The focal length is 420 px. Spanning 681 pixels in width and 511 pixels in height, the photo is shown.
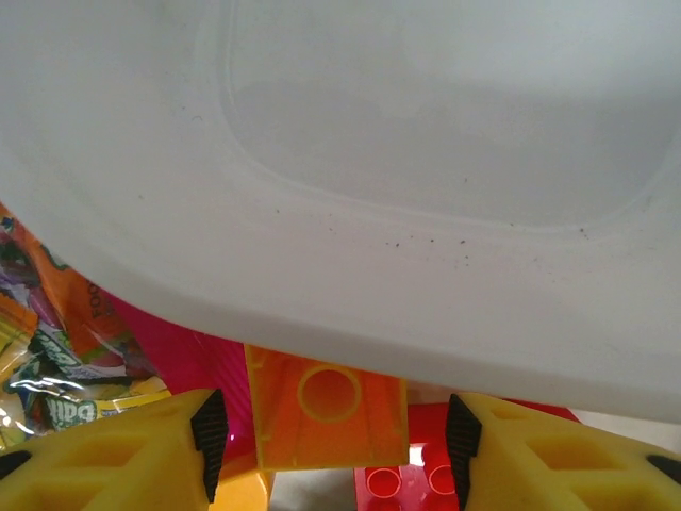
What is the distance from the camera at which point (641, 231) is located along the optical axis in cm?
11.8

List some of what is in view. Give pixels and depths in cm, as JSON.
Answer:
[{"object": "red brick", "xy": [426, 479], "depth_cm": 11.3}, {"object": "orange brick", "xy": [325, 410], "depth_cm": 8.7}]

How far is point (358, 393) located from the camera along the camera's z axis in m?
0.086

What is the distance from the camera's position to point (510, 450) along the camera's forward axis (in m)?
0.065

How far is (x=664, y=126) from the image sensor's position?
11.1 cm

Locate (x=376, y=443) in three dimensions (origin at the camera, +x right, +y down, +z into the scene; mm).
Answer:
(9, 38, 87)

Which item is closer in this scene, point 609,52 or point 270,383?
point 270,383

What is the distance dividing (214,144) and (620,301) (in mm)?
126

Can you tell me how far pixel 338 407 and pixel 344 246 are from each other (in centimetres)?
4.8

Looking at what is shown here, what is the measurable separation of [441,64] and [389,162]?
0.093 ft

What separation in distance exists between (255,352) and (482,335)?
73 mm

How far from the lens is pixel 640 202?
115 millimetres

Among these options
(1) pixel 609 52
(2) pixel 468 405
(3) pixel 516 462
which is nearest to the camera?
(3) pixel 516 462

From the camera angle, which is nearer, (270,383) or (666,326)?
(270,383)

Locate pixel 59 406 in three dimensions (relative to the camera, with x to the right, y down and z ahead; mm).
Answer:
(-68, 36, 102)

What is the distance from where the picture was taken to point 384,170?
4.52 inches

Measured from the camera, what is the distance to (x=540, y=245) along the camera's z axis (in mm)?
119

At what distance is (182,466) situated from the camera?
7.0 cm
